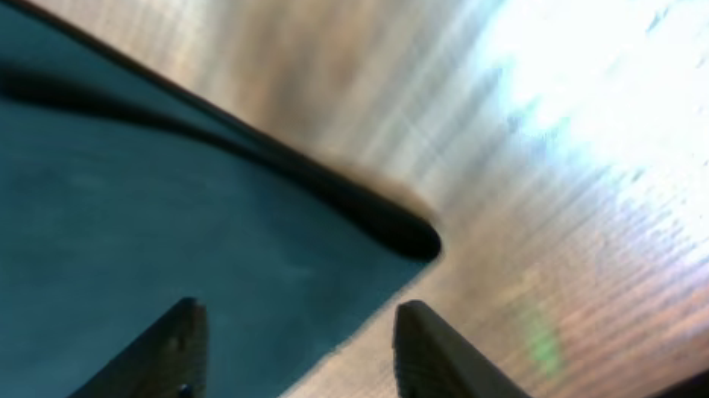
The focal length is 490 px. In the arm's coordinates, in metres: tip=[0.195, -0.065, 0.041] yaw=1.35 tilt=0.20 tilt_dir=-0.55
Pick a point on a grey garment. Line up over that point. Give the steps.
Grey garment: pixel (28, 221)
Going straight down, the gripper lands at: (311, 170)
Gap right in the picture ≈ -0.089 m
Gap up in the picture ≈ -0.027 m
Picture right, in the arm's axes = (cos(yaw), sin(yaw)) = (cos(1.35), sin(1.35)) = (0.219, 0.976)
Picture up, in the arm's axes = (-sin(yaw), cos(yaw)) = (-0.976, 0.219)
Move = gap right × picture right + gap up × picture up = -0.089 × (0.219, 0.976) + (-0.027) × (-0.976, 0.219) = (0.007, -0.093) m
Target = tip + move = (0.195, -0.065) + (0.007, -0.093) = (0.202, -0.158) m
Length of the move = √(0.007² + (-0.093)²) = 0.093 m
Lined up before moving (within 0.02 m)? 0.093 ≥ 0.02, so no
